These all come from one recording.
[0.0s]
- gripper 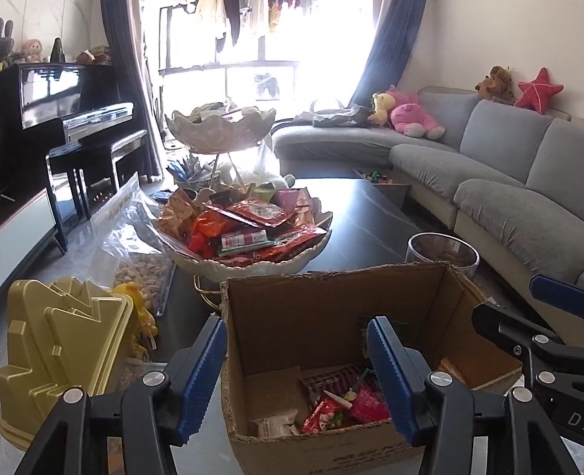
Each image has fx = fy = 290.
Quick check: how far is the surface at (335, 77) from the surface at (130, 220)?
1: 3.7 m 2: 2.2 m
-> 1
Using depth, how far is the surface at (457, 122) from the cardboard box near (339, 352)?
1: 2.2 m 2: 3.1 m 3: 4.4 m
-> 1
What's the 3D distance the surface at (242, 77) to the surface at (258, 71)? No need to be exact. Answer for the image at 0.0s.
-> 0.2 m
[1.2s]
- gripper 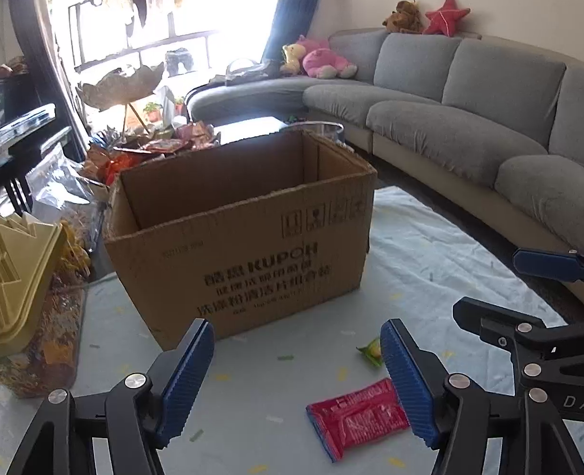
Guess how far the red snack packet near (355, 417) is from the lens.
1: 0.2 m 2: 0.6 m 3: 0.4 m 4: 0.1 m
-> 1
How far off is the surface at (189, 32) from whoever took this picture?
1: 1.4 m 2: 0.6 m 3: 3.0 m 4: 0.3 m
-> 3
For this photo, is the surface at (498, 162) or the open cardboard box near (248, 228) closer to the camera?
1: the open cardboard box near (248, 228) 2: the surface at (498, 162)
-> 1
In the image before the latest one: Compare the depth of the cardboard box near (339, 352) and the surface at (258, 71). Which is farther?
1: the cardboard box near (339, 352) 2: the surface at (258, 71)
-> 2
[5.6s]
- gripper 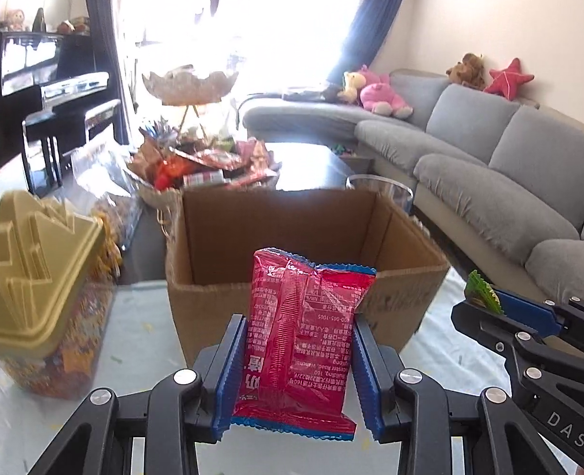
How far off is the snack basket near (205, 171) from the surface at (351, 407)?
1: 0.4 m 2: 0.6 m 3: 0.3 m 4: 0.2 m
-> 1
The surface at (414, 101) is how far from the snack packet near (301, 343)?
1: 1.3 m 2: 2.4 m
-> 2
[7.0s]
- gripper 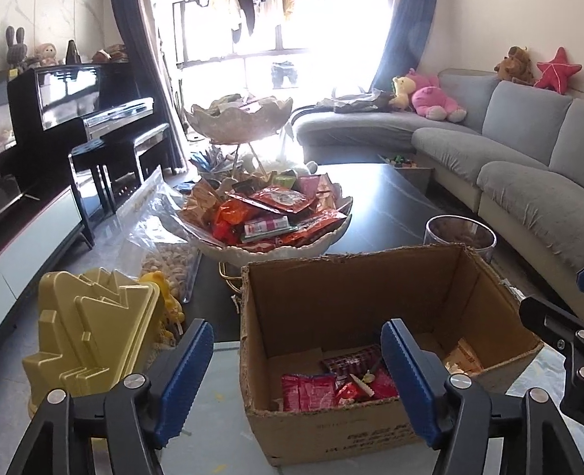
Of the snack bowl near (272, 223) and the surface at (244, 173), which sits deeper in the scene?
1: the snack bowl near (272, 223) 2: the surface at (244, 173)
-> 2
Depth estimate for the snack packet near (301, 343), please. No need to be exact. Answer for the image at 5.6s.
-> 0.1 m
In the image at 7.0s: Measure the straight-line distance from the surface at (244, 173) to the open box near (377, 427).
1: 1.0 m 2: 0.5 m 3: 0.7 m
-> 2
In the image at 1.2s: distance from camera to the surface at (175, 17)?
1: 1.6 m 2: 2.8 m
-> 2
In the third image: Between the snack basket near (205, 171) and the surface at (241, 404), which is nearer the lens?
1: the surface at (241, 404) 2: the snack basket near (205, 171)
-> 1
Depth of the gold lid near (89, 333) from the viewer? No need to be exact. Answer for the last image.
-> 0.2 m
